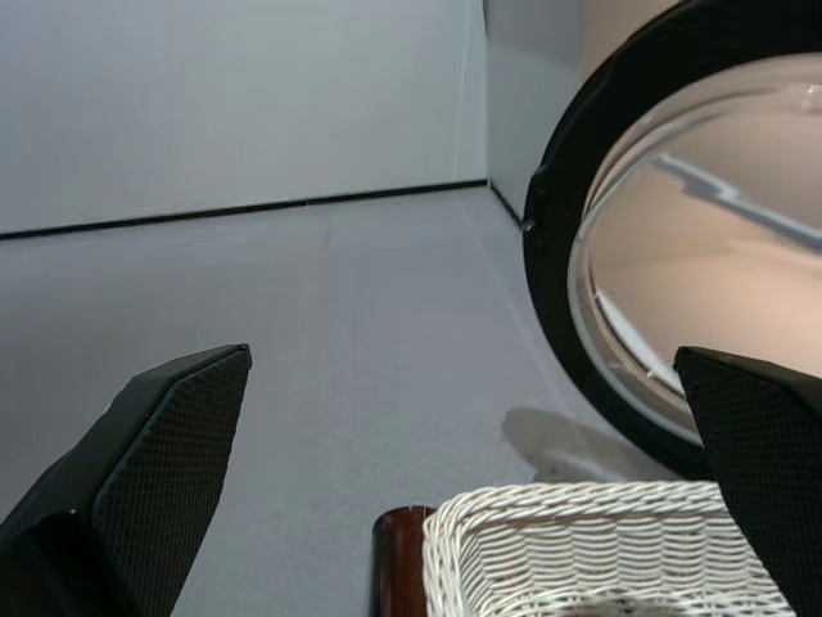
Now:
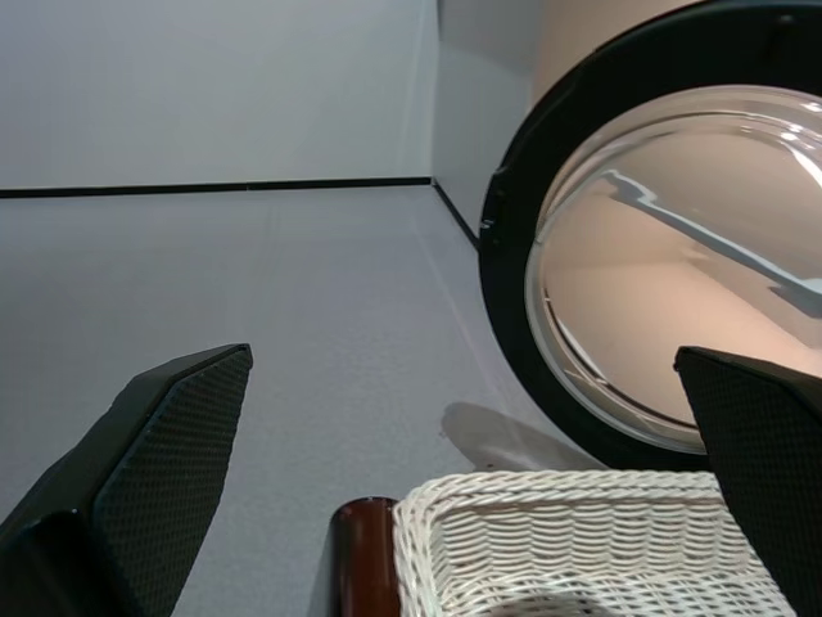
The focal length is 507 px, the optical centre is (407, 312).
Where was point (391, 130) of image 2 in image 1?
[443, 134]
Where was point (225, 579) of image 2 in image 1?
[292, 583]
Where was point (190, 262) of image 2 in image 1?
[255, 278]
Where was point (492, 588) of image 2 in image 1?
[533, 603]
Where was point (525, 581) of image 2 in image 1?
[569, 597]
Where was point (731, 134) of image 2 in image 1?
[787, 110]
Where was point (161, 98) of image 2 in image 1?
[223, 124]
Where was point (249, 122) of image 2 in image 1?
[305, 139]
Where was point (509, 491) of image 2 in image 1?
[544, 504]
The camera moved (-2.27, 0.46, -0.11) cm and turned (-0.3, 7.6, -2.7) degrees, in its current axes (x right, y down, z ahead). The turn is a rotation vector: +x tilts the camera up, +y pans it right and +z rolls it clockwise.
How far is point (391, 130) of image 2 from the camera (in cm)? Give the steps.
Same point in image 1: (443, 134)
Lens distortion: small
Without the rotation = (443, 134) rotated by (0.3, -7.6, 2.7) degrees = (384, 132)
Disparity in x = 384 − 391 = -7 px, too small to triangulate
Depth ≈ 179.7 cm
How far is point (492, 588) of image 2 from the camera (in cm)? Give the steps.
Same point in image 1: (533, 603)
Lens distortion: small
Without the rotation = (533, 603) rotated by (0.3, -7.6, 2.7) degrees = (450, 597)
Disparity in x = 450 − 492 = -42 px
Pixels from centre = 450 − 407 = 43 px
Depth = (focal length × move right − pixels from centre × move ahead) / disparity = (507 × (-2.27) − 43 × (-0.11)) / (-42) = (-1150.89 − (-4.73)) / (-42) = -1146.16 / (-42) = 27.3 cm
